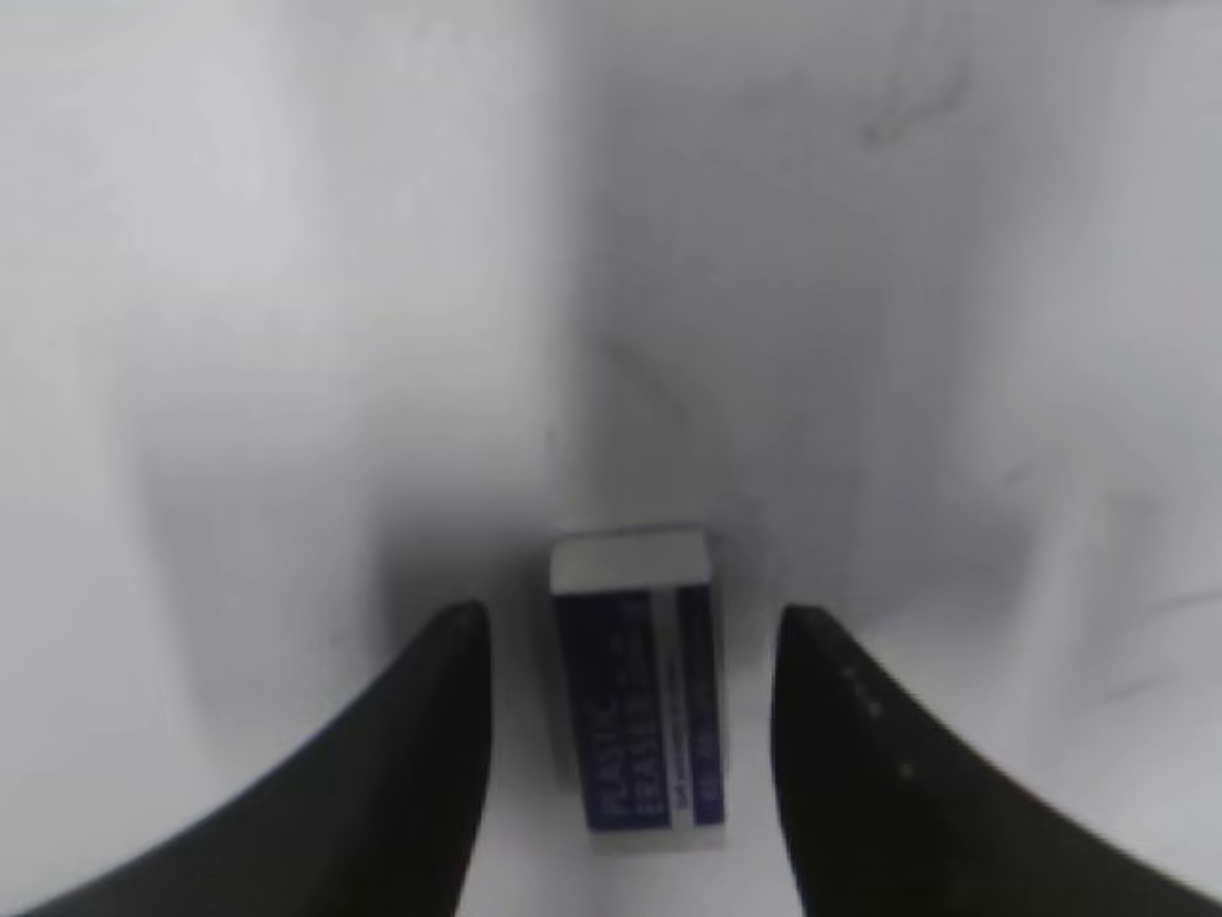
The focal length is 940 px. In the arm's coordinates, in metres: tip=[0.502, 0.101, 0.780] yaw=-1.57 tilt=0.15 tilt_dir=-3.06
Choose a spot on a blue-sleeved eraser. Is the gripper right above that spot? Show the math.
Blue-sleeved eraser: at (642, 686)
Where the gripper would land: (628, 671)
Gap right in the picture ≈ 0.002 m
Gap up in the picture ≈ 0.001 m
Picture right, in the arm's axes = (cos(yaw), sin(yaw)) = (cos(-1.57), sin(-1.57)) = (0.001, -1.000)
Picture up, in the arm's axes = (-sin(yaw), cos(yaw)) = (1.000, 0.001)
Move = gap right × picture right + gap up × picture up = 0.002 × (0.001, -1.000) + 0.001 × (1.000, 0.001) = (0.001, -0.002) m
New position = tip + move = (0.502, 0.101) + (0.001, -0.002) = (0.503, 0.099) m
Length of the move = √(0.001² + (-0.002)²) = 0.002 m
Lined up (within 0.02 m)? 0.002 < 0.02, so yes
